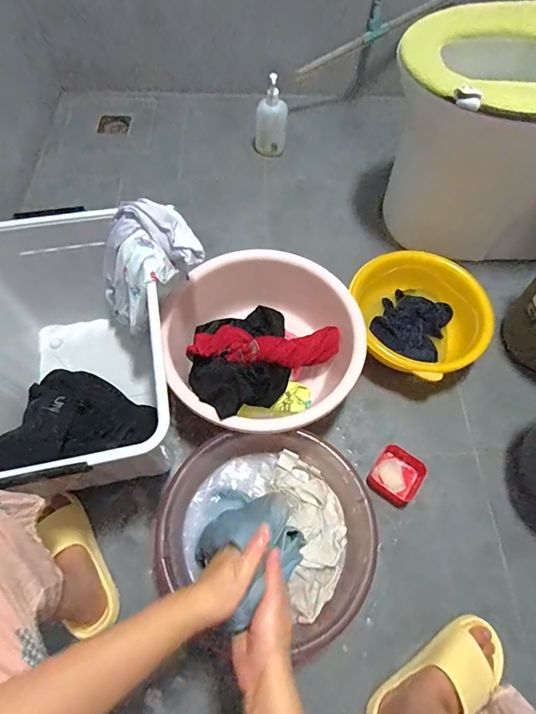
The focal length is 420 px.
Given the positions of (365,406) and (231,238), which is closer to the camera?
(365,406)

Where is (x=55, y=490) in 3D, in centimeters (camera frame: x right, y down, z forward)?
(-38.2, 24.0, 75.3)

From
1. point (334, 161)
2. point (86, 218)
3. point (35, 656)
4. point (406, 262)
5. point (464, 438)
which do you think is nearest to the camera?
point (35, 656)

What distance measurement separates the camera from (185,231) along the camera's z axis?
0.716m

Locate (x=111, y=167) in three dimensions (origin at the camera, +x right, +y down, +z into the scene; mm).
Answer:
(-457, -553, 1224)

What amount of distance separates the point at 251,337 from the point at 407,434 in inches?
14.99

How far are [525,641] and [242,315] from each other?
2.520 ft

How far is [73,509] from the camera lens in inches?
28.95

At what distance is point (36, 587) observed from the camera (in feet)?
1.377

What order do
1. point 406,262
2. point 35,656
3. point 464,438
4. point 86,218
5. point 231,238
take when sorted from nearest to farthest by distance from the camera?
point 35,656, point 86,218, point 464,438, point 406,262, point 231,238

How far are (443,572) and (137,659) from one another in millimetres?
573

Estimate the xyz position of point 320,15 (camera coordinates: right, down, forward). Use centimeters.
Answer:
(14.5, -94.6, 115.8)

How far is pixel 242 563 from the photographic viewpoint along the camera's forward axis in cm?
42.6

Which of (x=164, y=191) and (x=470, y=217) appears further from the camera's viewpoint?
(x=164, y=191)

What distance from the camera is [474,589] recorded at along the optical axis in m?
0.716

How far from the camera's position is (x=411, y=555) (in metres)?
0.754

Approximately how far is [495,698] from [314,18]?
149.7cm

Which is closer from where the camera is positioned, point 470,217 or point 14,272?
point 14,272

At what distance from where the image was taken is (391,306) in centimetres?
97.8

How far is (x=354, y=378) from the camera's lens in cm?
74.8

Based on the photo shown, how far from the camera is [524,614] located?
69.0cm

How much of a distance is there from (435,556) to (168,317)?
0.656m

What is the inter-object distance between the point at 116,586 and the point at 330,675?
38.5 cm
